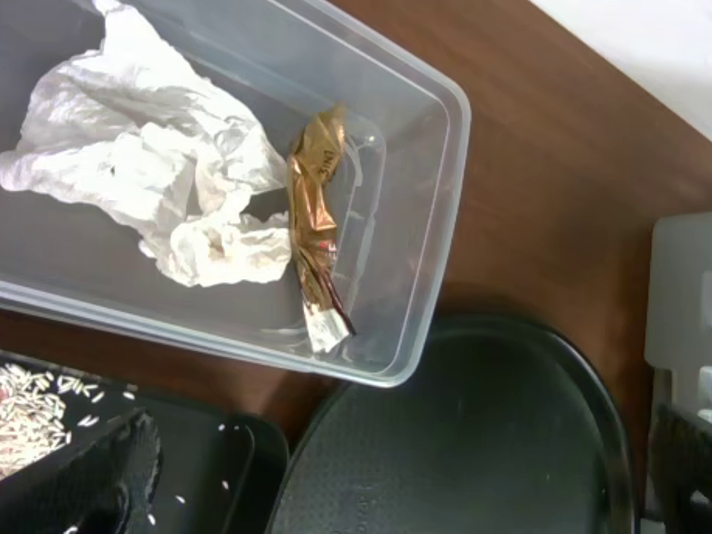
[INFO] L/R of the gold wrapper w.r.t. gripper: left
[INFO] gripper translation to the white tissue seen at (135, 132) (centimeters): left by 14, up by 1 and forward by 19
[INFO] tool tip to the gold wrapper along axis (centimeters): 26
